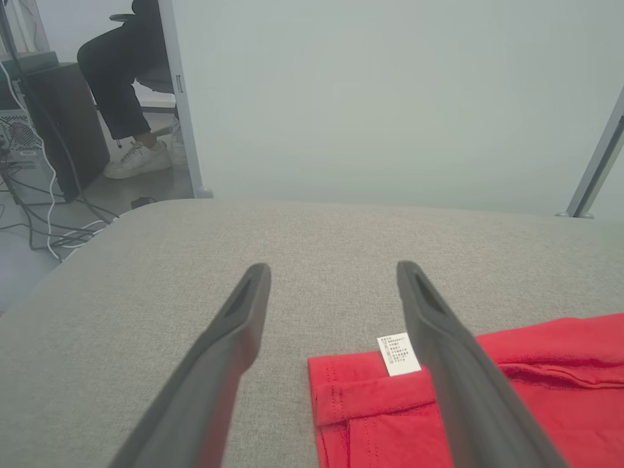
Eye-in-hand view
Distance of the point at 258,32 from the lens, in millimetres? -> ~664 mm
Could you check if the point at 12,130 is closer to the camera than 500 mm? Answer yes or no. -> no
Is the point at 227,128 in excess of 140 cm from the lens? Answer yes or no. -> no
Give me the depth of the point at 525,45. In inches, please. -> ~24.3 in
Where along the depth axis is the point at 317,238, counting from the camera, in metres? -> ~0.410 m
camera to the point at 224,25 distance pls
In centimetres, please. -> ~66.6 cm
